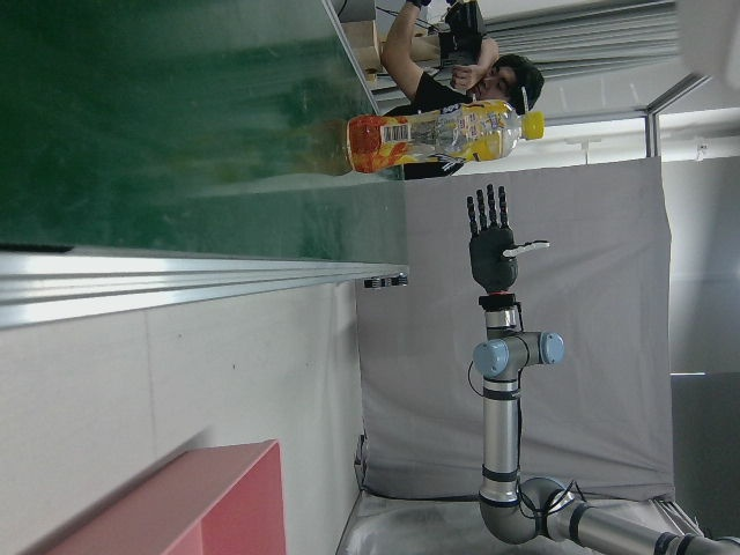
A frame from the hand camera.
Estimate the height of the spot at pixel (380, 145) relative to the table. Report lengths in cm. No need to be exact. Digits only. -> 3
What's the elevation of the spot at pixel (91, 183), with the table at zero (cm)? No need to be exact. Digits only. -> 0
